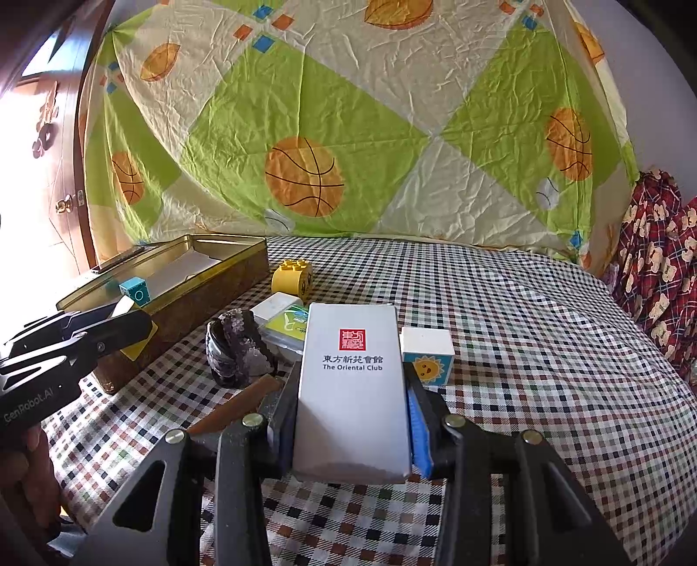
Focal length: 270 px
Input: The white box at [352, 423] less wide than 7 cm? Return a boolean.
Output: true
Input: In this picture, how far from the camera is the white box at [352, 423]? Answer in a sentence.
Output: Looking through the camera, the white box at [352, 423] is about 8.7 cm away.
Input: Distance between the white sun block at [429, 348] and the white box at [352, 423] please
Answer in a sentence.
Output: The actual distance between the white sun block at [429, 348] and the white box at [352, 423] is close to 10.8 cm.
